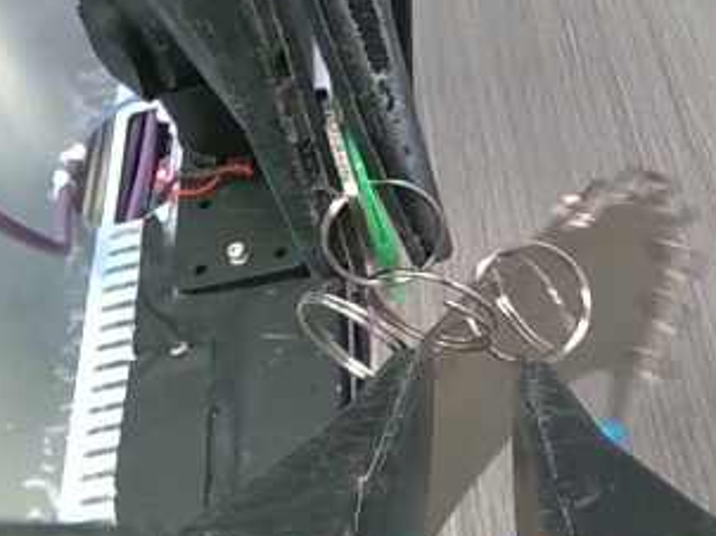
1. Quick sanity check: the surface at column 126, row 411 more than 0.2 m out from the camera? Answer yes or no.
yes
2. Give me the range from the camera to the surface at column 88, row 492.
0.417 m
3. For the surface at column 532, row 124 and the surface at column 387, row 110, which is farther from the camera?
the surface at column 532, row 124
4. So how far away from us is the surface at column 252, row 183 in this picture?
0.478 m
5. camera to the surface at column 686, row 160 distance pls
0.421 m
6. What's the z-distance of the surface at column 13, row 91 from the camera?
0.591 m
